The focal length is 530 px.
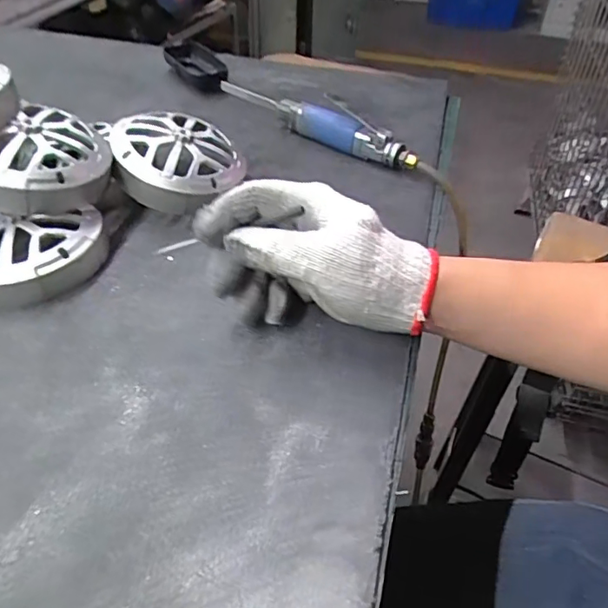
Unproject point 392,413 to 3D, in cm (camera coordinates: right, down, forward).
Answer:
(5.6, 6.9, 33.6)

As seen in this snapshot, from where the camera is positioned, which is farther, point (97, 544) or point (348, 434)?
point (348, 434)

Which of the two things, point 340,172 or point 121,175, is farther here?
point 340,172

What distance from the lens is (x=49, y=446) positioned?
0.311m

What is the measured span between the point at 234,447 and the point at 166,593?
0.084 metres

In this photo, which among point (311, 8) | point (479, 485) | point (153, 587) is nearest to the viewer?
point (153, 587)

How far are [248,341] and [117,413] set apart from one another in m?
0.097

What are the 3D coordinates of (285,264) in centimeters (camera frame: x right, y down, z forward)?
(-1.2, -2.5, 33.5)

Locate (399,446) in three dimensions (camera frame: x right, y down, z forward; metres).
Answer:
(0.057, 0.086, 0.320)

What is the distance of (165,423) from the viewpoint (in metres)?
0.324

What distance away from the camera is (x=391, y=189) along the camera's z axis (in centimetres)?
50.7

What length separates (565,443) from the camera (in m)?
1.131

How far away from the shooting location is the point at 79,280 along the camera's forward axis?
40.2 cm

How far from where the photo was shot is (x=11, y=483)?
293 millimetres

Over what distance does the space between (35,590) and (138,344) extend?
0.158 m

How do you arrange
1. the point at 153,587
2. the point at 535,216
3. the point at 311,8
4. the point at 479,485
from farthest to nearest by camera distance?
the point at 311,8 → the point at 535,216 → the point at 479,485 → the point at 153,587

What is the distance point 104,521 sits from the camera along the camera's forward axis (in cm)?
27.9

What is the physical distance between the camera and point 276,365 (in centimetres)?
35.9

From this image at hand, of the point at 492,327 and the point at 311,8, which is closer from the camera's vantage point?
the point at 492,327

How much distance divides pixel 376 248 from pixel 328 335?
7.9 centimetres

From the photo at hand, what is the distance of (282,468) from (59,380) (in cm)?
15.8

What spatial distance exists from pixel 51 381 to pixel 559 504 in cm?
44.2

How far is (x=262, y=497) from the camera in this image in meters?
0.292
